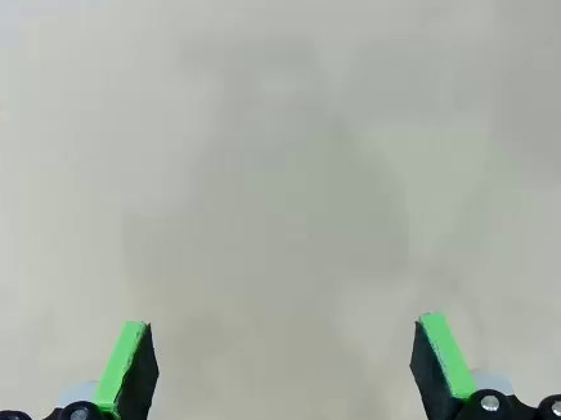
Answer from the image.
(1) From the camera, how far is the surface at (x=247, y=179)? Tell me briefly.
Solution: The camera is 26 centimetres from the surface at (x=247, y=179).
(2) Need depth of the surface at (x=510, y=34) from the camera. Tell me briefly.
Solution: Close to 25 centimetres.
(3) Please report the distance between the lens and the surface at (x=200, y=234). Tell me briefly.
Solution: I'd estimate 26 centimetres.
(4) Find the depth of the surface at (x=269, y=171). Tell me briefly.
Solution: The camera is 26 centimetres from the surface at (x=269, y=171).
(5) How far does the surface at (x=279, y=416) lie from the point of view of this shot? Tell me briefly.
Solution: The depth is 25 centimetres.
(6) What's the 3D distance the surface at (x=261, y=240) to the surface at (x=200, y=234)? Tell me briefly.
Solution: That's roughly 4 centimetres.
